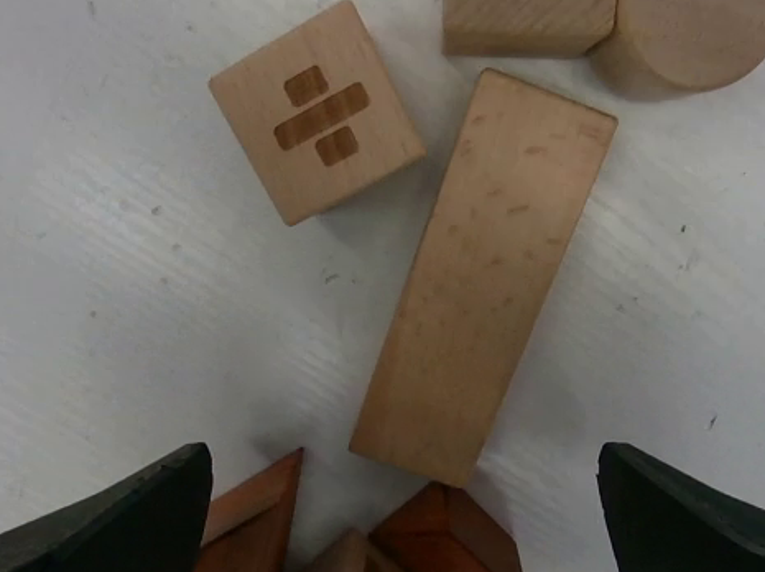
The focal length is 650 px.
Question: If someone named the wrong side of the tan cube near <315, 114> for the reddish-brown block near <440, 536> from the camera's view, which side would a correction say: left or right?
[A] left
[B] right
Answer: B

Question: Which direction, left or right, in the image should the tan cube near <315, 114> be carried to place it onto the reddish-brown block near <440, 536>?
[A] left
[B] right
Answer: B

